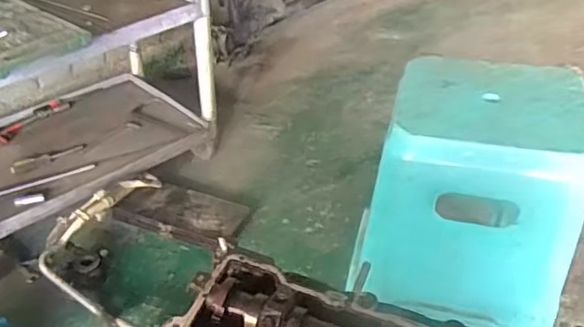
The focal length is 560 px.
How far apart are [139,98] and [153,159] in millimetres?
419

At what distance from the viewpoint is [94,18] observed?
119.8 cm

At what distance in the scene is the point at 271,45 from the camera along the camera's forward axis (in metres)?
2.152

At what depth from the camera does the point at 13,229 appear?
1.166 meters

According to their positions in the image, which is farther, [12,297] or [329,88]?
[329,88]

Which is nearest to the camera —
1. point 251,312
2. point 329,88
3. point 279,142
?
point 251,312

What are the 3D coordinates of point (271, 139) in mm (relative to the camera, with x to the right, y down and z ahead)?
(-63, -66, 1630)

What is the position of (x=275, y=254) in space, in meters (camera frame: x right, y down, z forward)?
(-0.041, 0.213, 1.288)

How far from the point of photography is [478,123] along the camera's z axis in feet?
2.816

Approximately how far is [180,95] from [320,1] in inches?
25.64

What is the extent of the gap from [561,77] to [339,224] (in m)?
0.560

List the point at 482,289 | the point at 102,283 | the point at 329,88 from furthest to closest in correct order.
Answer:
the point at 329,88, the point at 102,283, the point at 482,289

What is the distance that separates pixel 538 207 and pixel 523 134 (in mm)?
105

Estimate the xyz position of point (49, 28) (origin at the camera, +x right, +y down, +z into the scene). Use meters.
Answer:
(-0.492, -0.274, 1.122)

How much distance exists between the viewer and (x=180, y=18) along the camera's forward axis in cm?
126.1

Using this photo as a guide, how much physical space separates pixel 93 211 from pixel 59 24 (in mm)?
401

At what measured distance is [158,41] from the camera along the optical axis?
6.045 ft

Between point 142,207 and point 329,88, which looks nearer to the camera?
point 142,207

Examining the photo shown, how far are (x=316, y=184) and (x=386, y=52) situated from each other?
95.7 cm

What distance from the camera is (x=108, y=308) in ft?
3.670

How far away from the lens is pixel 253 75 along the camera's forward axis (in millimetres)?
1948

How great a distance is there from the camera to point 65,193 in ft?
4.057

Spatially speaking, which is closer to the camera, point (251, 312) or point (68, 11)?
point (251, 312)
